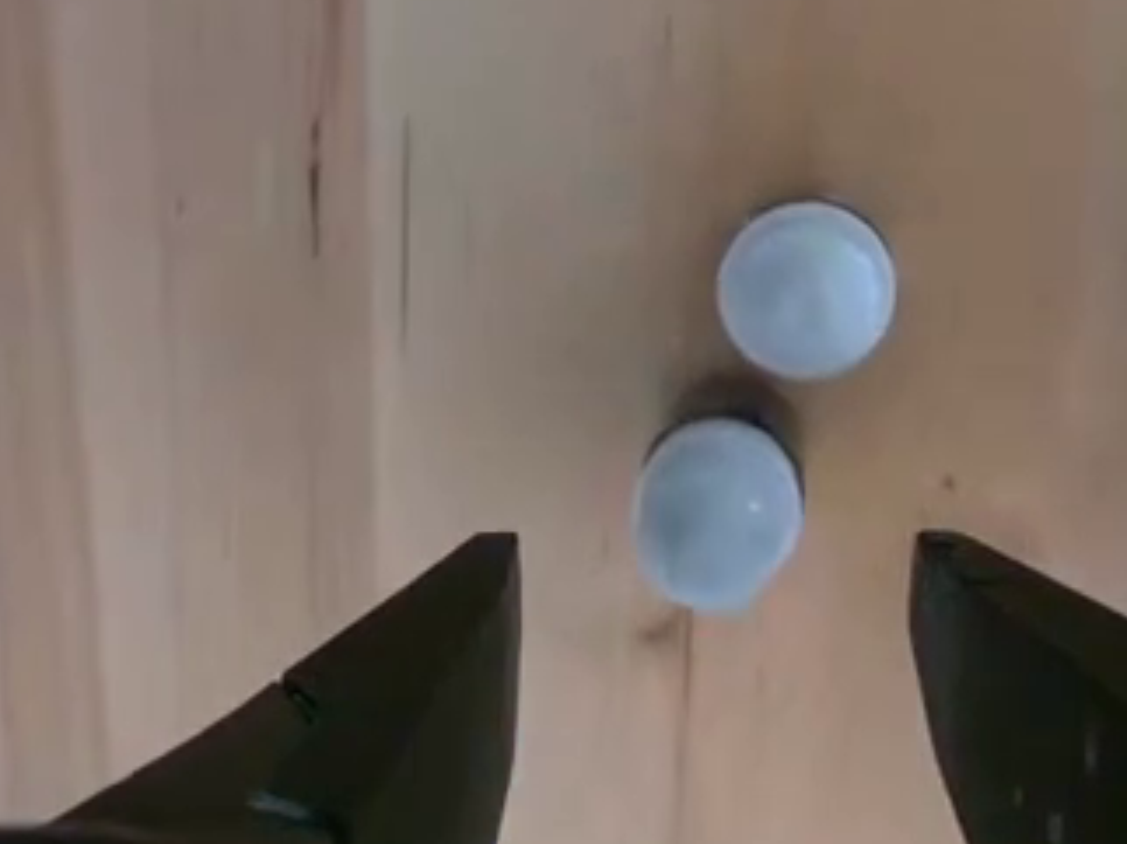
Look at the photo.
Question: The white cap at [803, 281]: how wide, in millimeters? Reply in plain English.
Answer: The white cap at [803, 281] is roughly 17 mm across.

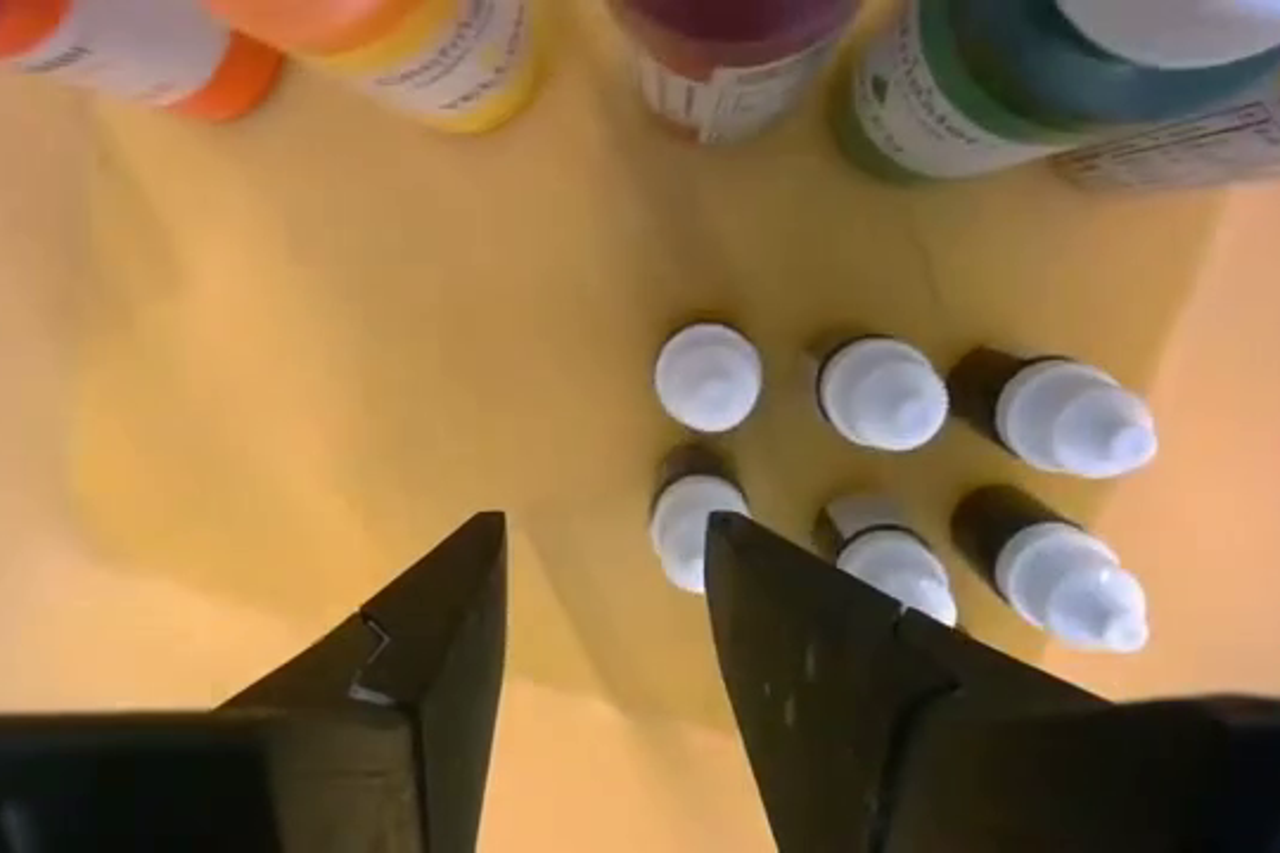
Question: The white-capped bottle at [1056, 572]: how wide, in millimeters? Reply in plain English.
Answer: The white-capped bottle at [1056, 572] is roughly 17 mm across.

